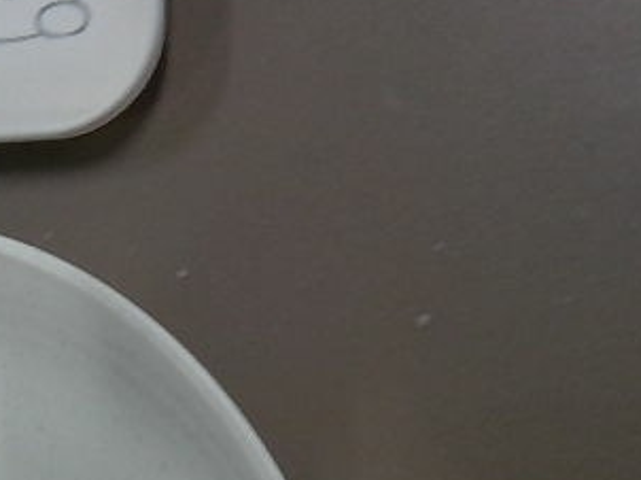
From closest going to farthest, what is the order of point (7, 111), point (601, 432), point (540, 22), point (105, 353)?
point (105, 353) < point (601, 432) < point (540, 22) < point (7, 111)

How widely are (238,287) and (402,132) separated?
0.061m

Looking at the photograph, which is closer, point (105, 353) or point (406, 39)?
point (105, 353)

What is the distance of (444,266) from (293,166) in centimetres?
5.1

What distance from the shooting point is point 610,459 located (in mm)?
239

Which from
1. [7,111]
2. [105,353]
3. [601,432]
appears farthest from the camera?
[7,111]

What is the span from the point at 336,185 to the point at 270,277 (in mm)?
31

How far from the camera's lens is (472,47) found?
267 millimetres

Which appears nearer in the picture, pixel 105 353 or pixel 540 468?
pixel 105 353

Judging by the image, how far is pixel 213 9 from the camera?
0.288 meters

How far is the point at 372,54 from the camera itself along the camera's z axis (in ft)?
0.897

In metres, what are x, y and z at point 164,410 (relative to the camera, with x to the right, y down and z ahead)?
(-0.030, 0.033, 0.185)

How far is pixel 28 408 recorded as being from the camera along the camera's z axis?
7.51 inches

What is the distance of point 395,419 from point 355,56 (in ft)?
0.328

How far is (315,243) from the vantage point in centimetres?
26.7

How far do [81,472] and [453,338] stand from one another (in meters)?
0.106

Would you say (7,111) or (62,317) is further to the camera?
(7,111)

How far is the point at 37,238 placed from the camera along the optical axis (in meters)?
0.289

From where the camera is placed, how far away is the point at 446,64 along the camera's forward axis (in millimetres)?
268

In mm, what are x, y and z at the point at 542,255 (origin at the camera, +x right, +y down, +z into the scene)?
(56, 4, 252)

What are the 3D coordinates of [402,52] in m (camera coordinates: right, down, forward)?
(0.022, -0.051, 0.272)

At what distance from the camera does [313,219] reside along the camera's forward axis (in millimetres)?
269

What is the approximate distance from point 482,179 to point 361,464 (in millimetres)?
81
